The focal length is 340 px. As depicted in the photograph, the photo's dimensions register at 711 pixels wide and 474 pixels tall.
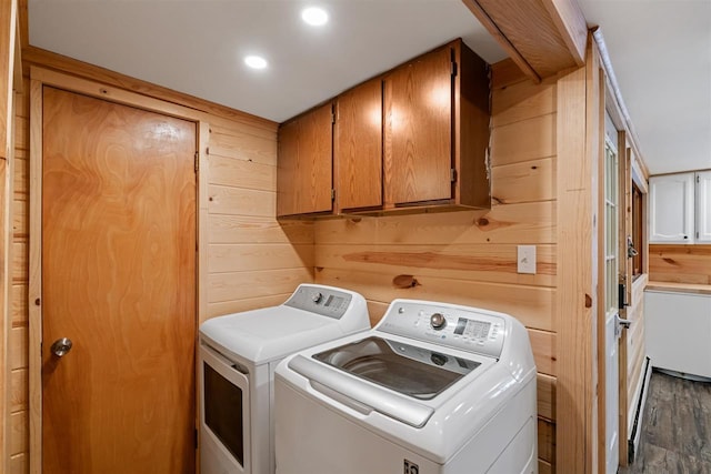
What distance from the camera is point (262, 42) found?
1317mm

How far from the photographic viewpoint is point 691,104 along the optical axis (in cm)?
182

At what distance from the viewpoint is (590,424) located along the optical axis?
1.24m

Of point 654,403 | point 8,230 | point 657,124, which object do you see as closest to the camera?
point 8,230

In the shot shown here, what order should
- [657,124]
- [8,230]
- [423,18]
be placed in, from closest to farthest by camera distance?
[8,230]
[423,18]
[657,124]

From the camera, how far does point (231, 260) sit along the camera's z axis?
1993 mm

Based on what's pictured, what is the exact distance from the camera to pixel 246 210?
2.06m

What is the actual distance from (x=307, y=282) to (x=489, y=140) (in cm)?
149

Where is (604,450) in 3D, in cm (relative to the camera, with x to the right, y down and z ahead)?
(104, 89, 141)

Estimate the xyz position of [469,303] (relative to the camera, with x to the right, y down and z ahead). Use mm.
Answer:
(528, 309, 1568)

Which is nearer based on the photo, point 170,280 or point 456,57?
point 456,57

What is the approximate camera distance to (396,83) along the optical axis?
150 cm

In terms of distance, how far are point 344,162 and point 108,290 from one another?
1282 millimetres

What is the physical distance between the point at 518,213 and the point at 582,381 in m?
0.67

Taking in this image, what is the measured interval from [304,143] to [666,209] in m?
3.87

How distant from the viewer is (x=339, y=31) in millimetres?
1246

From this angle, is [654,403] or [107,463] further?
[654,403]

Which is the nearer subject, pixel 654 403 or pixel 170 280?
pixel 170 280

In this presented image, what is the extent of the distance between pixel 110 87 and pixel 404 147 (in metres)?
1.39

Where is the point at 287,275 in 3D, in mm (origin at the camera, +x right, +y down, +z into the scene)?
(-455, 259, 2256)

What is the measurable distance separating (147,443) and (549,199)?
2.18m

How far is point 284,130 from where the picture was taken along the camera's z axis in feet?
7.07

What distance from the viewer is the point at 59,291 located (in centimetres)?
146
